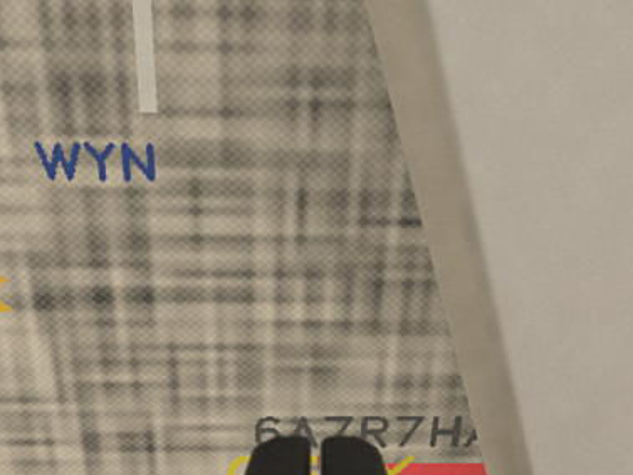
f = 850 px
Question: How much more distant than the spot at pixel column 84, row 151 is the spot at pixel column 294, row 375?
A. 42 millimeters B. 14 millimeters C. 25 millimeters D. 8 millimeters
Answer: C

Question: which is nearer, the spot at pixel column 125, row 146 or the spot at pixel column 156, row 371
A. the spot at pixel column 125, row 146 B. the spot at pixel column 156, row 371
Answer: A

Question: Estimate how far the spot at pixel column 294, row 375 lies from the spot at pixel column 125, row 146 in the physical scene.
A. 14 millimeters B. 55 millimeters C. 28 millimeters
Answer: B

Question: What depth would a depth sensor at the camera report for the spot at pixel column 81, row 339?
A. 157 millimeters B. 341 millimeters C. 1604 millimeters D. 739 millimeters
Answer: A

